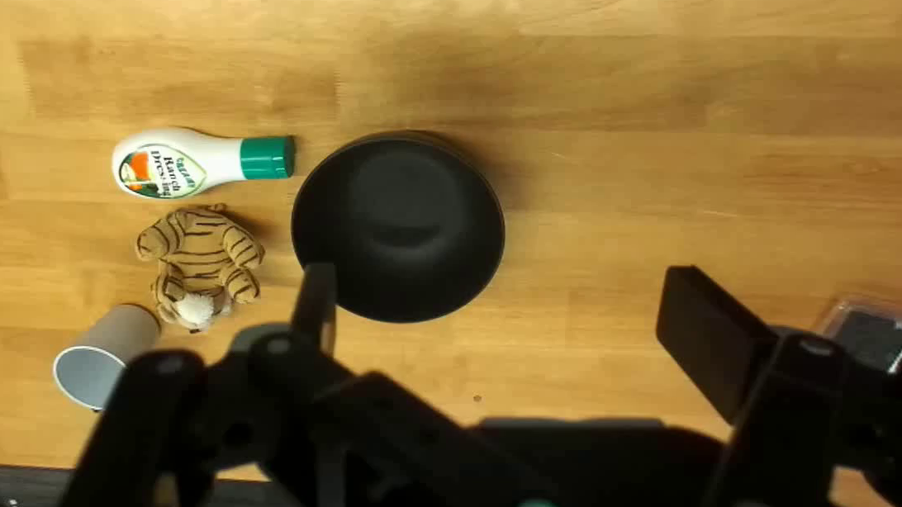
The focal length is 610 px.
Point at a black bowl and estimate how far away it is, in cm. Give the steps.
Pixel: (396, 211)
Edges: (331, 155), (468, 301)
Size in the image = sqrt((468 - 331)^2 + (301 - 155)^2) = 200 px
Physical size ≈ 17.1 cm
Distance = focal length * physical size / size in the image = 610 * 17.1 / 200 = 52.2 cm
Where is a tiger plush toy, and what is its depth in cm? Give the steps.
Pixel: (209, 253)
Edges: (152, 292), (250, 234)
Size in the image = sqrt((250 - 152)^2 + (292 - 234)^2) = 114 px
Physical size ≈ 9.2 cm
Distance = focal length * physical size / size in the image = 610 * 9.2 / 114 = 49.2 cm
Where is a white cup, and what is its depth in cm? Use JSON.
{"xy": [121, 337], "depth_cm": 57.5}
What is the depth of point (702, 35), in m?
0.454
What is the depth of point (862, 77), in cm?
45.7
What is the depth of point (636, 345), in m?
0.588
